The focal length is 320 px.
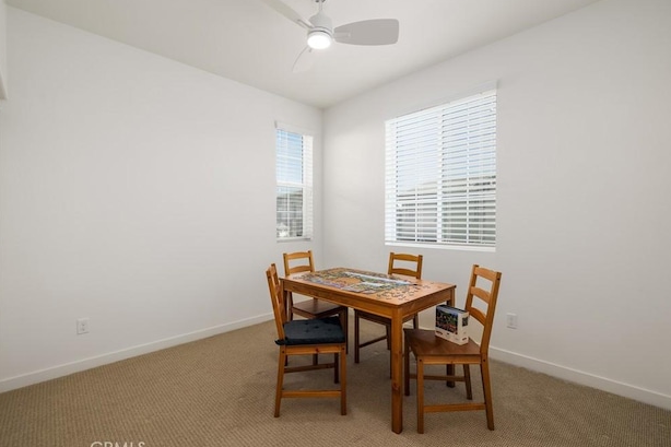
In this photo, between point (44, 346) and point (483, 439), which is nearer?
point (483, 439)

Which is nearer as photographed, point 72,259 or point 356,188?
point 72,259

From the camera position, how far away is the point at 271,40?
2.67 m

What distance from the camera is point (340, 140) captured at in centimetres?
414

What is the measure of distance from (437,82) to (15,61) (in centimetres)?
336

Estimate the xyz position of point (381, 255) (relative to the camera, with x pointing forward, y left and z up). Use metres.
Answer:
(3.65, -0.53, -0.36)

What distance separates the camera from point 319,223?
436 centimetres

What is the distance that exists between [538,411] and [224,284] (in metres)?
2.87

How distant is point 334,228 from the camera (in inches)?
166

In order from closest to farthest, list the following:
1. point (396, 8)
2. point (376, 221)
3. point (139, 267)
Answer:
point (396, 8) → point (139, 267) → point (376, 221)

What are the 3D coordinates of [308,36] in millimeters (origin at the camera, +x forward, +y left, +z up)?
(2011, 168, 1177)

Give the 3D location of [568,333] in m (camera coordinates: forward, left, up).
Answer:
(2.34, -1.72, -0.82)

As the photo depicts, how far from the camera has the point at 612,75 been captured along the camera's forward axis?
216 cm

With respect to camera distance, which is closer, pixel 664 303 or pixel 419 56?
pixel 664 303

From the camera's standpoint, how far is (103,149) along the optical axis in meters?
2.61

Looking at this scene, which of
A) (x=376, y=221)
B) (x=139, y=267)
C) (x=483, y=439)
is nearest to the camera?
(x=483, y=439)

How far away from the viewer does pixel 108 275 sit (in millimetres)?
2643

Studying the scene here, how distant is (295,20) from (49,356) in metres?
2.95

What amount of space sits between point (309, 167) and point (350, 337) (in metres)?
2.23

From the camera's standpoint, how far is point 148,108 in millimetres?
2855

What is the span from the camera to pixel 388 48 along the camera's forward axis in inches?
111

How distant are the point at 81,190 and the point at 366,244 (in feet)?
9.05

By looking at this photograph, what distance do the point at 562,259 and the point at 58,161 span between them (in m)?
3.86
